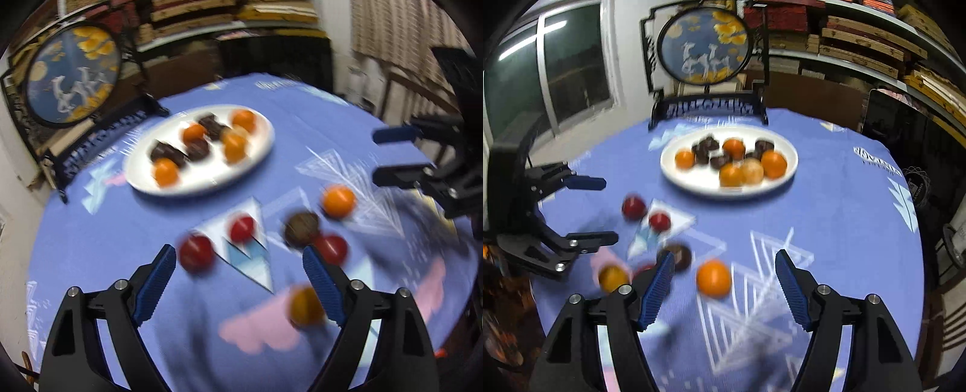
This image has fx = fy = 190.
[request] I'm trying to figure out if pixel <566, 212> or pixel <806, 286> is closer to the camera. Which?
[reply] Pixel <806, 286>.
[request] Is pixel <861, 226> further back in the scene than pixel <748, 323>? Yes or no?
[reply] Yes.
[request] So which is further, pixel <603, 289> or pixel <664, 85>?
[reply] Pixel <664, 85>.
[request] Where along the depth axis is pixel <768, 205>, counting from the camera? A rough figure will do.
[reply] 11 inches.
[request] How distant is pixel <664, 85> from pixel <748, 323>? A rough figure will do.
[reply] 70 inches.
